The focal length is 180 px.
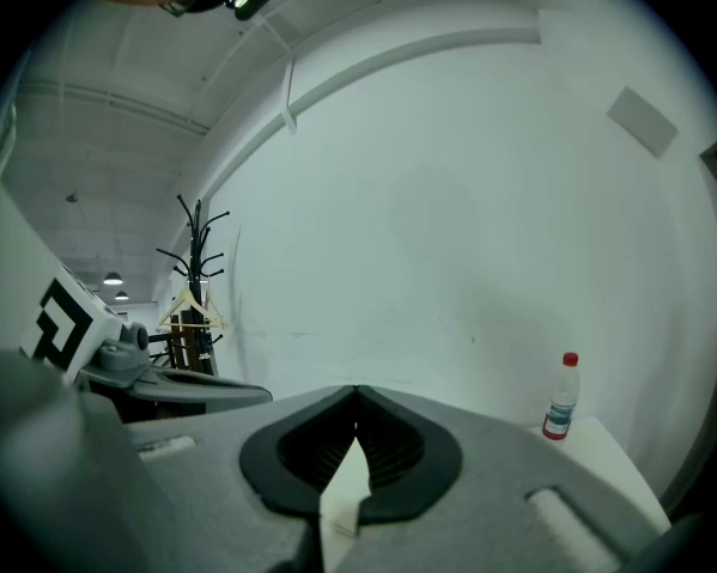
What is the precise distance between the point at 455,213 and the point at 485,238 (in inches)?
4.02

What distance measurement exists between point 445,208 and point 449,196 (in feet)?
0.12

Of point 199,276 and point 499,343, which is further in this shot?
point 199,276

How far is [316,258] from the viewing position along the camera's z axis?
64.0 centimetres

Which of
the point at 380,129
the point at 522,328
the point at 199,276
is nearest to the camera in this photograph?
the point at 522,328

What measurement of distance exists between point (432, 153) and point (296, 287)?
0.66m

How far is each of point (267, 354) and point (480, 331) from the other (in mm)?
861

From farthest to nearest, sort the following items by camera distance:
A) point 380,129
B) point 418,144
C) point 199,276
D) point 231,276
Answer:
point 231,276, point 199,276, point 380,129, point 418,144

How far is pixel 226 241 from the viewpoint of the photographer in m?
1.01

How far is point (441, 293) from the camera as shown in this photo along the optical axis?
17.65 inches

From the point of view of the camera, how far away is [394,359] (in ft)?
1.64

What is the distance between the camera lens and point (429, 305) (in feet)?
1.51

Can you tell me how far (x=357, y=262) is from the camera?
564mm

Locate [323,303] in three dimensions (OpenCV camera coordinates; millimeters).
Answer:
(-121, 58, 621)

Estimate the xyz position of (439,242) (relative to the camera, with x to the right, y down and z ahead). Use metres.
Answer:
(0.215, -0.118, 0.451)

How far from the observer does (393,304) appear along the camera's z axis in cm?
50.8

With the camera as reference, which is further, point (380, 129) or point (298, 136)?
point (298, 136)

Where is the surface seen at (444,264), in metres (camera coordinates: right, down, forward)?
(0.225, -0.057, 0.446)

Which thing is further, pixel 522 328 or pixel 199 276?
pixel 199 276

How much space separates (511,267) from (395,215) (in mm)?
341

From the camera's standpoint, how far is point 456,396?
40.8 cm

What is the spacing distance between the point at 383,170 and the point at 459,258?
364 mm

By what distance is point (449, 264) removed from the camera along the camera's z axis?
439mm
